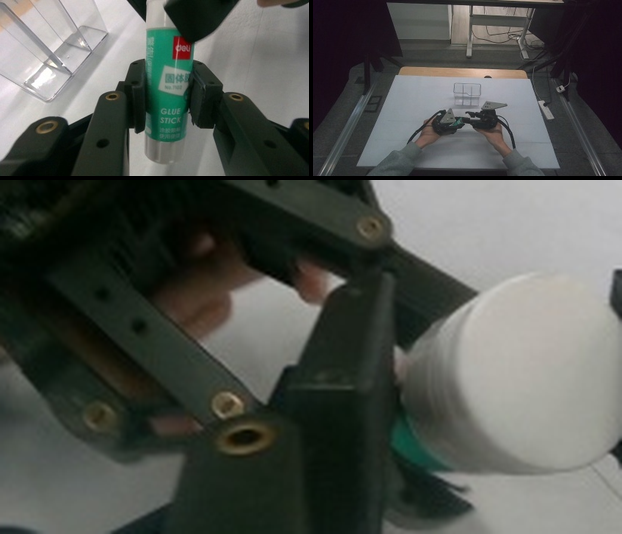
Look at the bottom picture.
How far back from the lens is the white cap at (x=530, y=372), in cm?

8.1 centimetres

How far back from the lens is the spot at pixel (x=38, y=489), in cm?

30.5 centimetres

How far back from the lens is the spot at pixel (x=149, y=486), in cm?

27.7 centimetres

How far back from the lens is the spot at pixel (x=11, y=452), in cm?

33.1 centimetres

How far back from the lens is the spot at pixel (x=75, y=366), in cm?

13.9 centimetres

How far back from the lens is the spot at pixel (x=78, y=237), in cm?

15.0 centimetres

